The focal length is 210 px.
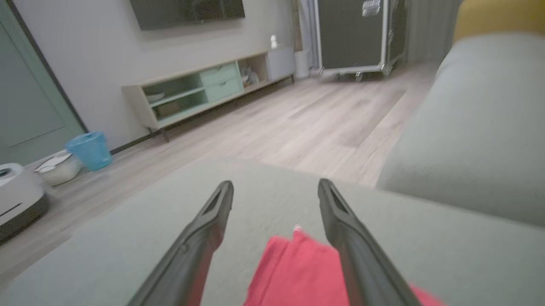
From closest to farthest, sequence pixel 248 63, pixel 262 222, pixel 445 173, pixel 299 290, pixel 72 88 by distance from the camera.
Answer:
pixel 299 290, pixel 262 222, pixel 445 173, pixel 72 88, pixel 248 63

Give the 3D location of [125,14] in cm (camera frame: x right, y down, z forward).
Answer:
(-120.1, -127.3, 164.7)

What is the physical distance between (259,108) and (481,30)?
208.0 cm

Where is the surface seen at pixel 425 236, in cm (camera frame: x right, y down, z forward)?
(17.4, 7.7, 23.4)

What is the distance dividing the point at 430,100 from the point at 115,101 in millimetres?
2169

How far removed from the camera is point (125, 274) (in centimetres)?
26.7

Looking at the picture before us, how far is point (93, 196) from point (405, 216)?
1.644m

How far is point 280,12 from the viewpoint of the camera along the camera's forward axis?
9.419ft

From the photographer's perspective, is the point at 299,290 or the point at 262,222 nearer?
the point at 299,290

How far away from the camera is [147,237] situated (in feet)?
1.043

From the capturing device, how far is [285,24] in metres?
2.979

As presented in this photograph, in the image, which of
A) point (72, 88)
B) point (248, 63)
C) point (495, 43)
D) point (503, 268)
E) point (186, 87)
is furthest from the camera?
point (248, 63)

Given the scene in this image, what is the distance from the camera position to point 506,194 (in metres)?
0.329

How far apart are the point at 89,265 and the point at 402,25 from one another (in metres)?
3.170

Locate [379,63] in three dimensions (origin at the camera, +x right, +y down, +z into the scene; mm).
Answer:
(1078, -1075, 2085)

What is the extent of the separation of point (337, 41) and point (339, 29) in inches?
4.29

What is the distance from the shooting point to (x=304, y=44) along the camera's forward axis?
3144 millimetres

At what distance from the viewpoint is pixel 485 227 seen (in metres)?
0.235

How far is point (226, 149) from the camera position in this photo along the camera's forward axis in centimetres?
146.0

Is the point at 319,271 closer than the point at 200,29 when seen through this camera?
Yes

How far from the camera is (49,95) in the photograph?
147.2cm

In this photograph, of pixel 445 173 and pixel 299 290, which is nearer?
pixel 299 290

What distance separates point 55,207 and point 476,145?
1998mm
